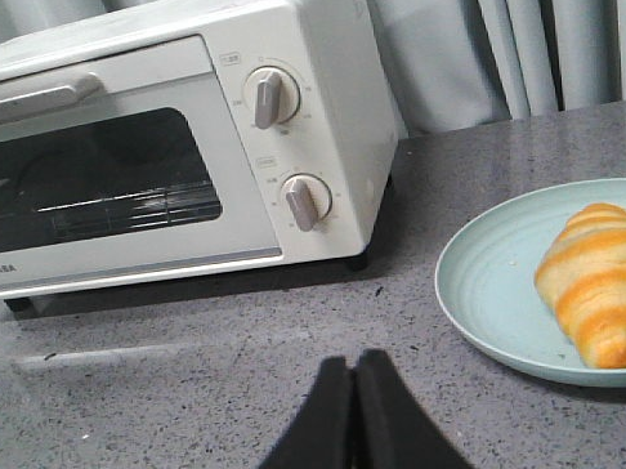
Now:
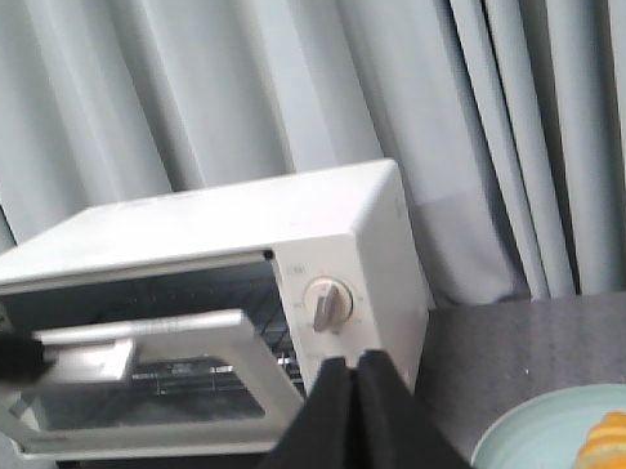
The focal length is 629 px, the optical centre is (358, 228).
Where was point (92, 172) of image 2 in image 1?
[19, 5]
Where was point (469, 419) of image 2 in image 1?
[440, 232]
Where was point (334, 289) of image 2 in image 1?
[276, 77]
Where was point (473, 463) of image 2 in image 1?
[441, 265]
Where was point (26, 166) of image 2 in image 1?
out of view
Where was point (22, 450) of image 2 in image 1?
out of view
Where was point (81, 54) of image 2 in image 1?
out of view
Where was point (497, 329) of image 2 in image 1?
[473, 150]
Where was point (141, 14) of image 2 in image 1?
out of view
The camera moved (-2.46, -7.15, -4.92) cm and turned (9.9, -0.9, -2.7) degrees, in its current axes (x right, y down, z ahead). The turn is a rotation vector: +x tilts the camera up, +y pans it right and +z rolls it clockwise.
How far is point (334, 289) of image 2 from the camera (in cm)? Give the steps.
Same point in image 1: (276, 77)
Lens distortion: small
With the camera's turn undone = (276, 77) rotated by (-9.9, 0.9, 2.7) degrees = (293, 185)
Shift in y = 185 - 289 = -104 px
Pixels from centre = 185 - 228 = -43 px
Depth = (focal length * move down - pixels from centre * move ahead) / shift = (629 * (-7.15) - (-43) * (-4.92)) / (-104) = (-4497.35 - 211.56) / (-104) = -4708.91 / (-104) = 45.3 cm
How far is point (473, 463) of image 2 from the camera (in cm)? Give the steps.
Same point in image 1: (441, 265)
Lens distortion: small
With the camera's turn undone = (441, 265) rotated by (-9.9, 0.9, 2.7) degrees = (449, 381)
Shift in y = 381 - 463 = -82 px
Pixels from centre = 381 - 228 = 153 px
Depth = (focal length * move down - pixels from centre * move ahead) / shift = (629 * (-7.15) - 153 * (-4.92)) / (-82) = (-4497.35 - (-752.76)) / (-82) = -3744.59 / (-82) = 45.7 cm
